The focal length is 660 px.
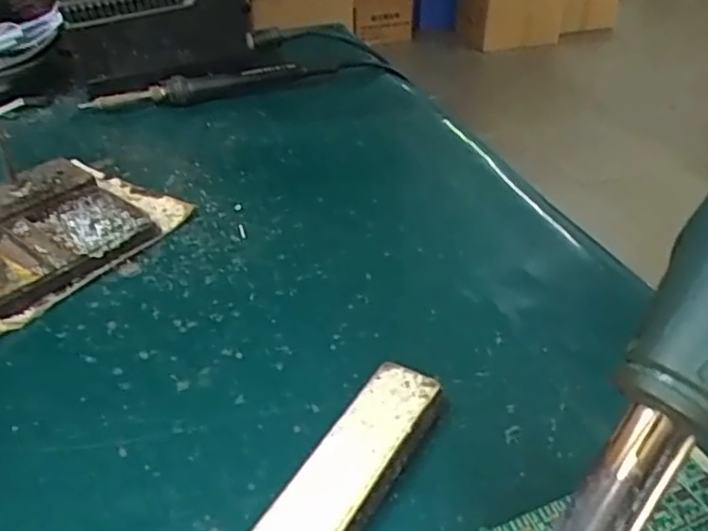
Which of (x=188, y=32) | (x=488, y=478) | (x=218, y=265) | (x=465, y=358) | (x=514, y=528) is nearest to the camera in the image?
(x=514, y=528)

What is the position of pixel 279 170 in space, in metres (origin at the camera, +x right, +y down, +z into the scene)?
(-0.053, -0.068, 0.471)

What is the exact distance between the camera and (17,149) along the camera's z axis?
1.669ft

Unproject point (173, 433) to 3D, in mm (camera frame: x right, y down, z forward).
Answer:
(-78, 73, 287)

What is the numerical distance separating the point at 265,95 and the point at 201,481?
37.9cm

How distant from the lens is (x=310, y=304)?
355 mm

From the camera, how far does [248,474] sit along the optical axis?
268 mm

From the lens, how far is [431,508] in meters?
0.255

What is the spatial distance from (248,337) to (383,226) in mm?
123

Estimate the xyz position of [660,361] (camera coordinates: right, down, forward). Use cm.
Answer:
(7.6, 2.4, 16.4)

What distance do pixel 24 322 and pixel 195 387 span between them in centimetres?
10.5

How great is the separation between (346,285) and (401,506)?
139 mm

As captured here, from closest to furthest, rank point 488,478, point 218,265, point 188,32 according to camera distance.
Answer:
point 488,478, point 218,265, point 188,32

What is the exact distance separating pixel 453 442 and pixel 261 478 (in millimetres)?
82

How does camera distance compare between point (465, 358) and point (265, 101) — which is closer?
point (465, 358)

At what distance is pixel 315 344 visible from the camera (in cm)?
33.0

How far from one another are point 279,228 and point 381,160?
10.9cm

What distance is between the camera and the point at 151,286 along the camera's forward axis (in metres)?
0.367

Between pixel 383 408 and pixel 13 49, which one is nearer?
pixel 383 408

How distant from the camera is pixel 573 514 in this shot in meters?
0.164

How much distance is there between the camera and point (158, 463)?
0.273 meters

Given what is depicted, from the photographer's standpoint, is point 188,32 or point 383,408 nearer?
point 383,408

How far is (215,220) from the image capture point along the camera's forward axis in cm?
42.2
